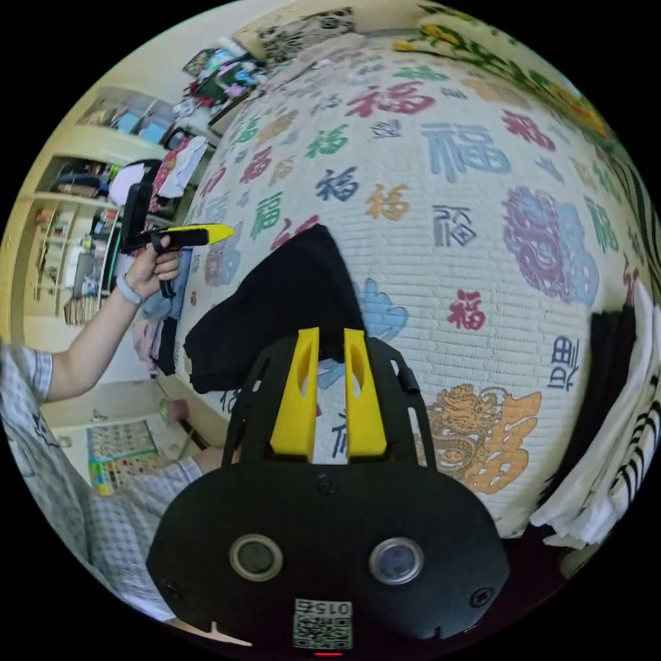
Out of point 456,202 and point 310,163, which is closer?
point 456,202

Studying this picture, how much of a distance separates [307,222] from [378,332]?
0.690 feet

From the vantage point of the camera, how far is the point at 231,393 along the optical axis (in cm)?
37.1

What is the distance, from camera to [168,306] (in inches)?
18.69

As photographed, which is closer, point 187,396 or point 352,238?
point 352,238

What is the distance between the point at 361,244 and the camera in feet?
0.80

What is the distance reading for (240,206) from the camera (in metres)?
0.39

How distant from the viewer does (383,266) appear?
23.1cm

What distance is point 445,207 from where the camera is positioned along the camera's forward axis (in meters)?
0.19

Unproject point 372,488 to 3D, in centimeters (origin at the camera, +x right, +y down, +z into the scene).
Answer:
(1.1, 4.2, 4.3)

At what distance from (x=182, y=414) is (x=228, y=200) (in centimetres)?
195.7

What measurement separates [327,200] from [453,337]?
0.27 metres

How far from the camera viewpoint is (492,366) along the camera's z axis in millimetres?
171

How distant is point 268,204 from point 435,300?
1.201 ft

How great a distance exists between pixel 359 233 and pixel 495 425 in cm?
30.2

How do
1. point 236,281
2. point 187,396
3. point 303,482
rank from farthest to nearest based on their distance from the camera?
point 187,396, point 236,281, point 303,482

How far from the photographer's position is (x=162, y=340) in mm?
521

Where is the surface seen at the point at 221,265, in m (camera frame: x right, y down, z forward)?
(-0.267, -0.168, 0.406)

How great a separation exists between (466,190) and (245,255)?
40.3 centimetres

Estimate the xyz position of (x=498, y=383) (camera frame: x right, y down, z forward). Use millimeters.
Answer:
(189, 54, 167)

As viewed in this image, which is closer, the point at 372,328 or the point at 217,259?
the point at 372,328

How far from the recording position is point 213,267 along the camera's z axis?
0.42 metres

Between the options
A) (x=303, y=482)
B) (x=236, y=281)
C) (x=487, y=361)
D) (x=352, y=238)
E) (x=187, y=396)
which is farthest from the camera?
(x=187, y=396)
